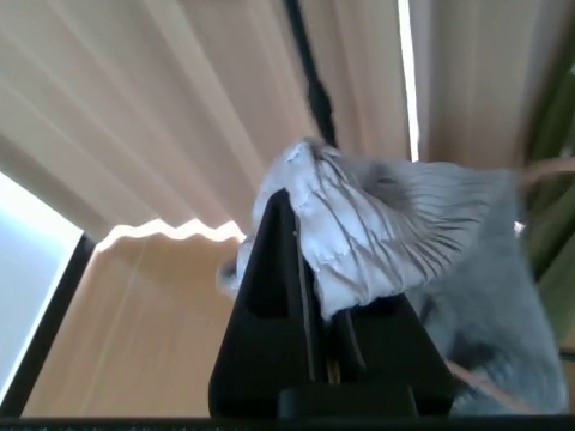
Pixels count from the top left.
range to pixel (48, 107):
91.0 cm
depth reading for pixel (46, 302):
148.0 cm
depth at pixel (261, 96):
82.8 cm
